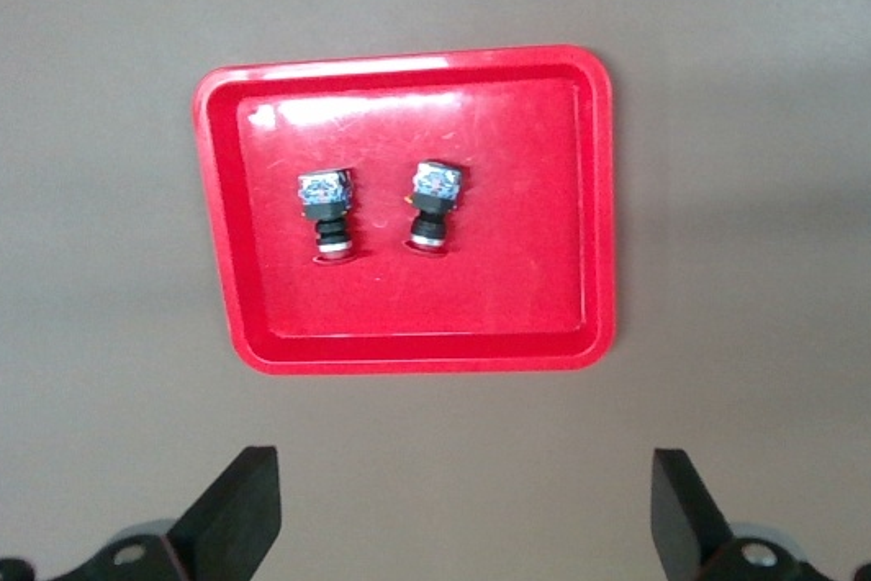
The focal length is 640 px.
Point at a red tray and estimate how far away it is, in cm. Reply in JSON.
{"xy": [518, 297], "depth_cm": 55.7}
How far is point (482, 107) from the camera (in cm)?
51.8
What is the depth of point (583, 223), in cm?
53.4
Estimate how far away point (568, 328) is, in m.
0.56
